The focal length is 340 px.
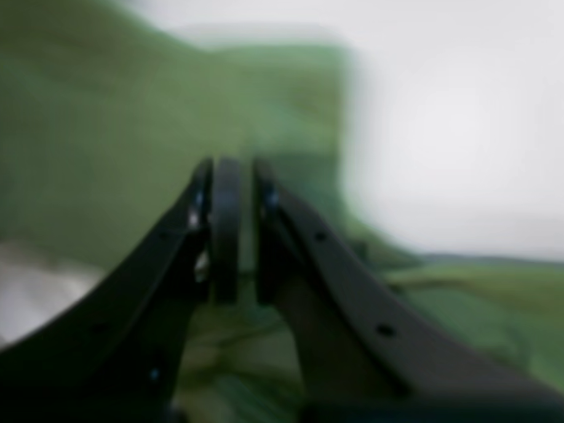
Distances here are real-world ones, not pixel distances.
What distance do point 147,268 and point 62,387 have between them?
2.8 centimetres

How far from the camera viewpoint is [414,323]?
0.061m

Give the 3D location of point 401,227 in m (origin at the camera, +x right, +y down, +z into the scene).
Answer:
(0.052, 0.007, 0.156)

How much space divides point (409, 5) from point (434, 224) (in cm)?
8.9

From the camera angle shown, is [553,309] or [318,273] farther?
[553,309]

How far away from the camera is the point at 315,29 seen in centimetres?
14.8

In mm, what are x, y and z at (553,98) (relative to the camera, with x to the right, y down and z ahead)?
(98, -42, 135)

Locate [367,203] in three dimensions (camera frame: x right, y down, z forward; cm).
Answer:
(3.7, -0.4, 15.4)

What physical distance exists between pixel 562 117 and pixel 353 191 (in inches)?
3.06

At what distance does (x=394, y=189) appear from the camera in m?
0.155

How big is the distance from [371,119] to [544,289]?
0.093 metres

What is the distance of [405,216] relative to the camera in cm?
15.5

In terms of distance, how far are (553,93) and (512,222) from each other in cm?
4.9

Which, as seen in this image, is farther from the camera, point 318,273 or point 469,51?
point 469,51

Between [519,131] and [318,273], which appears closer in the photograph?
[318,273]

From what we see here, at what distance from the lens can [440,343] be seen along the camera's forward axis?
5.7 centimetres

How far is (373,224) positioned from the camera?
15.4cm

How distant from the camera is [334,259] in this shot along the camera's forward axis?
0.075 meters

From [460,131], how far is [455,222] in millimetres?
37

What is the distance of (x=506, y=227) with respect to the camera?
0.481 ft

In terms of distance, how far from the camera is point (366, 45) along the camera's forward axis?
14.5cm
